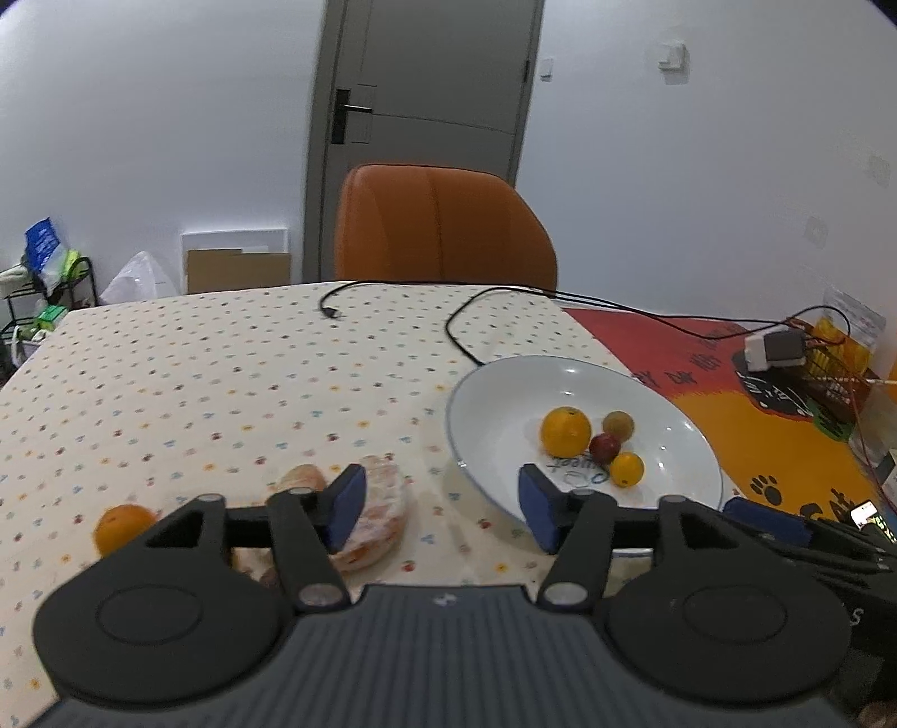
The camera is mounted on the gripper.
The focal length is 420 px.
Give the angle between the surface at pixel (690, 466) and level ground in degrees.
46 degrees
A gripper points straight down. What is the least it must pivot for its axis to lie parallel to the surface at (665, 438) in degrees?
47 degrees
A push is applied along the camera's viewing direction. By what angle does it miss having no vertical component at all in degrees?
30 degrees
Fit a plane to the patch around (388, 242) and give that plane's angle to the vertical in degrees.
23 degrees
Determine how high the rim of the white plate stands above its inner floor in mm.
34 millimetres
